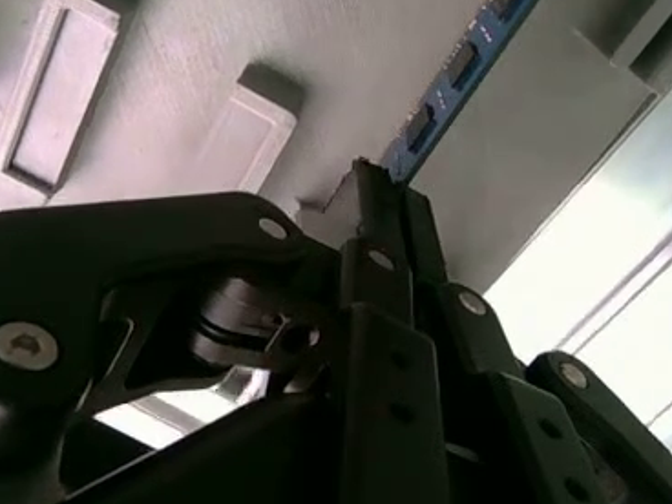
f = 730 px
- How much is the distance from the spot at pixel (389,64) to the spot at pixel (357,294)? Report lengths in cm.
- Looks like 8.9 cm.
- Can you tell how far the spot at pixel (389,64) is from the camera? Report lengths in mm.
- I'd estimate 181 mm.
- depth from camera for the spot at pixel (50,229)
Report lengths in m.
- Roughly 0.091 m from the viewpoint.
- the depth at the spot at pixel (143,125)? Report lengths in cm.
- Roughly 19.2 cm from the viewpoint.
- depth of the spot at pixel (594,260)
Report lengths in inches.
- That's 8.3 in.
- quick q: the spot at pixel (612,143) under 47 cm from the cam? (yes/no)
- Yes
